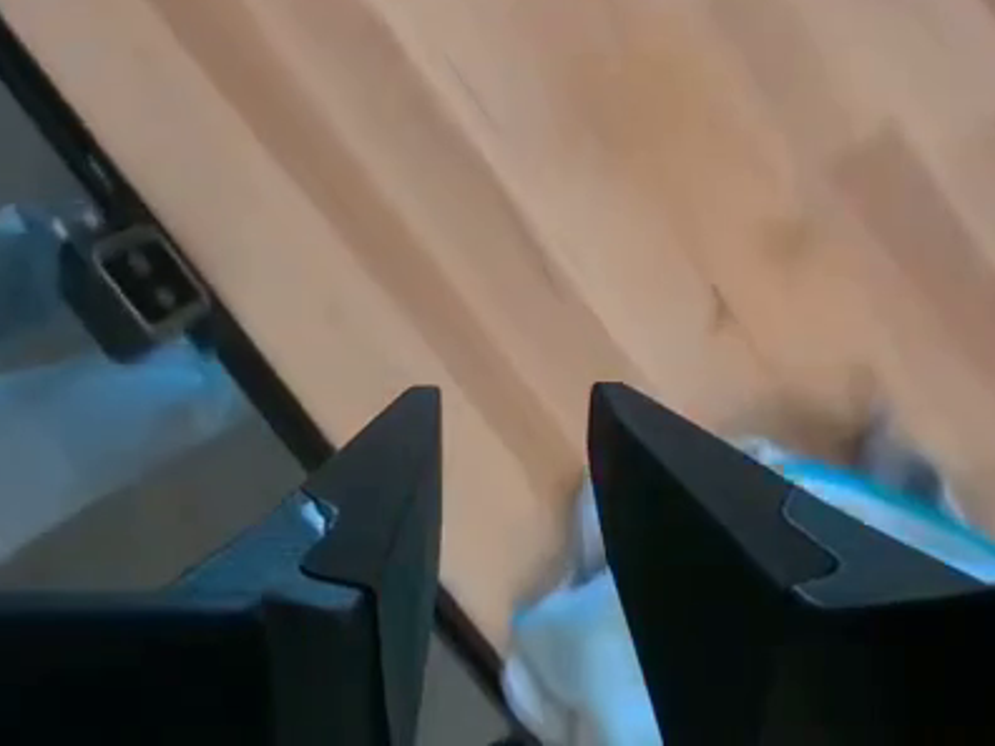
What distance along the pointing axis separates the jaws from the cloth seen at 571,669? A rough figure will do.
7 inches
Need to know: does aligning with the cloth seen at 571,669 require a leftward move of the jaws?
no
Quick one: in the hand's frame, is the cloth seen at 571,669 up or down from the tool line, and how far? A rough figure will do.
9 inches down
